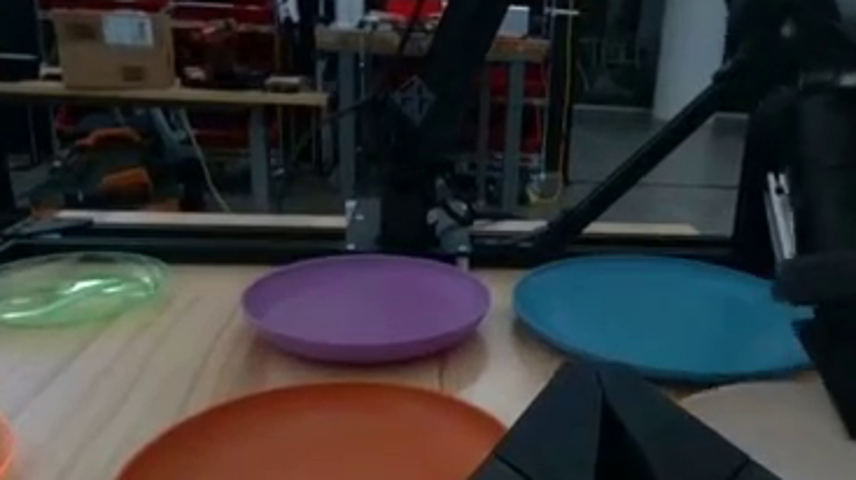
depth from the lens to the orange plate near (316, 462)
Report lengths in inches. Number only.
16.8
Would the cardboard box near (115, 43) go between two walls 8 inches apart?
No
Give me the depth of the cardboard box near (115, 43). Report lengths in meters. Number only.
2.939
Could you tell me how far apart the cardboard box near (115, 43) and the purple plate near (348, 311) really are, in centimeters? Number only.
289.9
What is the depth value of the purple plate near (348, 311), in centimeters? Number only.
64.1
